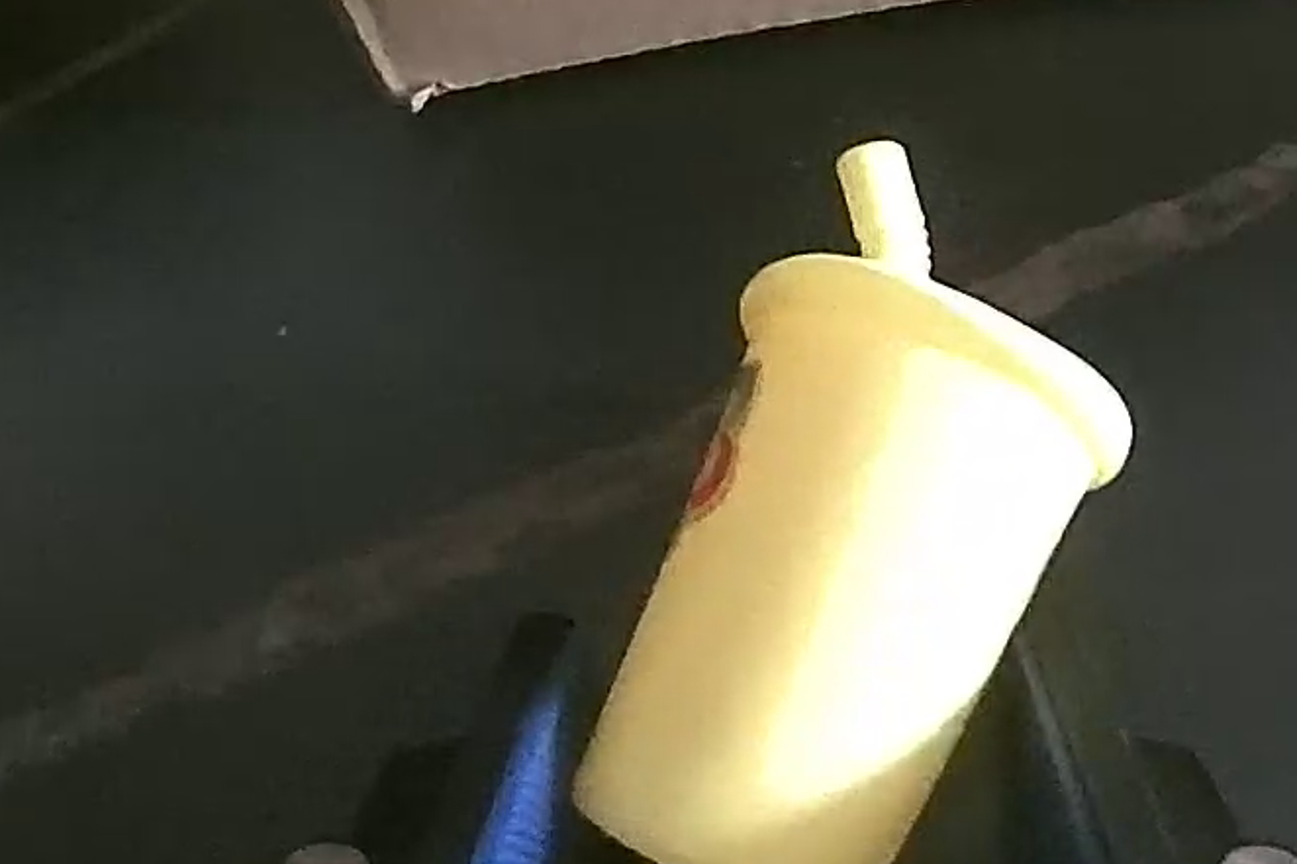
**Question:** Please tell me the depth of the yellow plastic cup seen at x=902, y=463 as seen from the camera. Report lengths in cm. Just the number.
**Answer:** 10.1

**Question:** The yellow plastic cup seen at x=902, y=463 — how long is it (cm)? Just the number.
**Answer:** 5.5

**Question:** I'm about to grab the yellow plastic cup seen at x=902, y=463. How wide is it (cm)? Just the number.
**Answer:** 3.2

